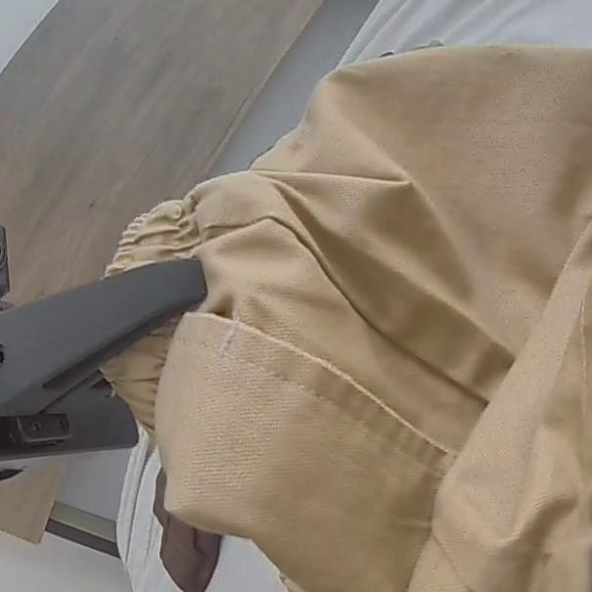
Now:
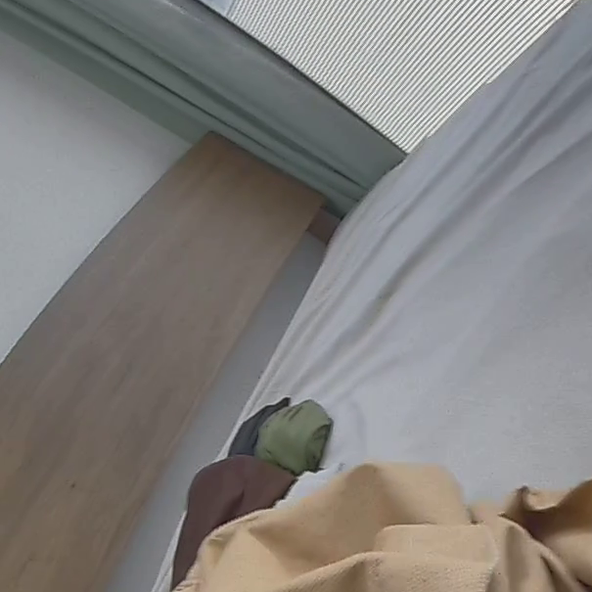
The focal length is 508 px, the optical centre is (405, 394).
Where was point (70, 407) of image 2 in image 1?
[90, 113]
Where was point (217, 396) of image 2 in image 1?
[269, 107]
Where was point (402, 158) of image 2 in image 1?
out of view
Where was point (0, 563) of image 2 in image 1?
[5, 299]
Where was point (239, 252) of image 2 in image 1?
out of view
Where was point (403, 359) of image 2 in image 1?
out of view
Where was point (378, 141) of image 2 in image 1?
out of view
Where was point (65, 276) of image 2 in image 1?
out of view
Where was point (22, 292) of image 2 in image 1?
out of view
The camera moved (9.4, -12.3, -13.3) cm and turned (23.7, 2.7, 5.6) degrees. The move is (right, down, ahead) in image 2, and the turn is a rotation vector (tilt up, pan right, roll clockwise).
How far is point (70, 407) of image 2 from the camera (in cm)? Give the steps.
Same point in image 1: (90, 113)
Lens distortion: too large to triangulate
Depth ≈ 88.9 cm
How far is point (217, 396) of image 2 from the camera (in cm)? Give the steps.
Same point in image 1: (269, 107)
Lens distortion: too large to triangulate
Depth ≈ 108.2 cm
